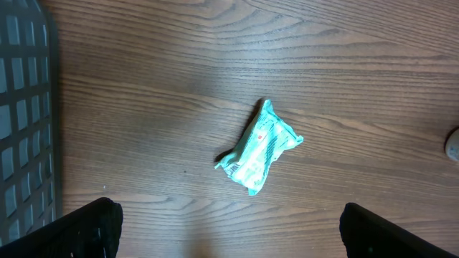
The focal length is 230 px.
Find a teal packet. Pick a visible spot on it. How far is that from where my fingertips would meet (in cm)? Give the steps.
Where the fingertips would meet: at (227, 212), depth ≈ 9.5 cm
Teal packet: at (270, 137), depth ≈ 31.2 cm
Forward = object depth - fingertip depth = 31.2 - 9.5 = 21.7 cm
Right of the fingertips ≈ 5.4 cm
Down from the fingertips ≈ -2.4 cm
Straight-line distance = √(forward² + right² + down²) = √(21.7² + 5.4² + (-2.4)²) = 22.5 cm
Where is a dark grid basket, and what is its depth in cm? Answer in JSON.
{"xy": [31, 207], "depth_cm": 23.6}
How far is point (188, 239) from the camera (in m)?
0.385
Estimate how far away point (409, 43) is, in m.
0.334
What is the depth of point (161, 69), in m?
0.301
